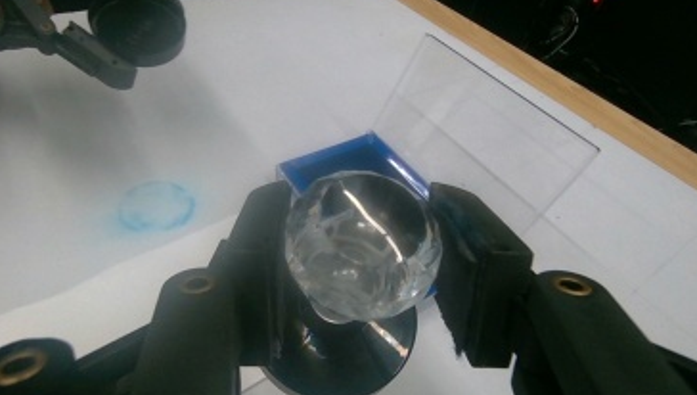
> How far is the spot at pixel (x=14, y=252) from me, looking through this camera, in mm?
Around 232 millimetres.
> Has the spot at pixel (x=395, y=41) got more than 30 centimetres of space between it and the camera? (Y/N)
Y
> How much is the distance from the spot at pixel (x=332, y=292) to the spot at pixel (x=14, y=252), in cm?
24.4 centimetres
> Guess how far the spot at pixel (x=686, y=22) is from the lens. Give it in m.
That's 1.471 metres.
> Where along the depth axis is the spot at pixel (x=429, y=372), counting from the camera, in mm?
Somewhere near 224 millimetres.
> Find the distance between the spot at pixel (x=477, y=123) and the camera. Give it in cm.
About 28.1 centimetres from the camera.
